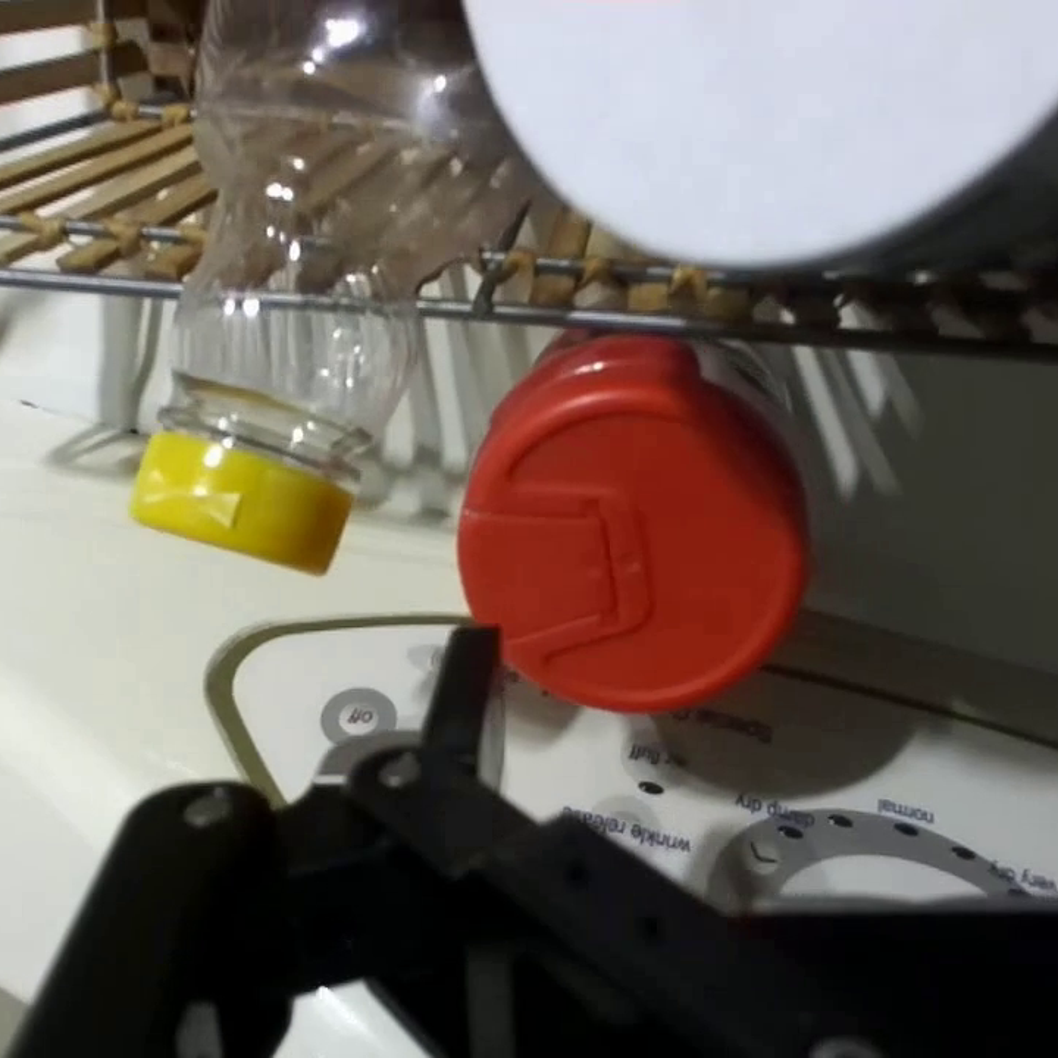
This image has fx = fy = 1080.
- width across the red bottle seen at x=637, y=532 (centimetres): 6.2
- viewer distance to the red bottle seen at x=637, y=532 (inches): 7.5
